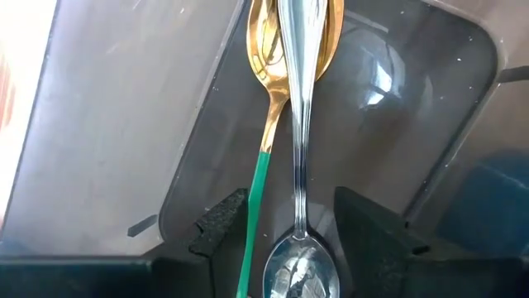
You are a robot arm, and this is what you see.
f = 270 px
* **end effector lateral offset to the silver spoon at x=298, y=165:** right by 6 mm
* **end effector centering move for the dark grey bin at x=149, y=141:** left by 80 mm, up by 7 mm
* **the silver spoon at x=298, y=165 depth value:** 135 mm
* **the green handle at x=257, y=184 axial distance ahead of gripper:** 33 mm
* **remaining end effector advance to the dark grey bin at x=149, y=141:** 54 mm
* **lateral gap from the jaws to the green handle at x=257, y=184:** left by 15 mm
